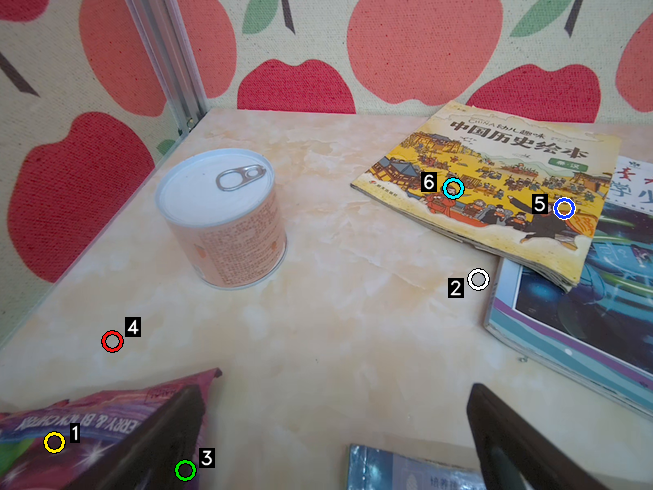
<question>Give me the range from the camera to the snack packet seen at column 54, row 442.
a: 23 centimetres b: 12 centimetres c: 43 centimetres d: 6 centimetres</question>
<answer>b</answer>
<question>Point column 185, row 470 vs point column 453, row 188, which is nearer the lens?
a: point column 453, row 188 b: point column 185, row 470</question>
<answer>b</answer>
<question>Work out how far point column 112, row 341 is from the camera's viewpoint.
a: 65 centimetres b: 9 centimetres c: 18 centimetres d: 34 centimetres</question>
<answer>c</answer>
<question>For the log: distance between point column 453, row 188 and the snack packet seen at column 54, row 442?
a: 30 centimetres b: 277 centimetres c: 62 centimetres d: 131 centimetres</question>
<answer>a</answer>
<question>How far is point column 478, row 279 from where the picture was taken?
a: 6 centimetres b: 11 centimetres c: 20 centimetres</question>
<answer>c</answer>
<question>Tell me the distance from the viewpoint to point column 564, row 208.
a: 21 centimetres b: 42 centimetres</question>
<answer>a</answer>
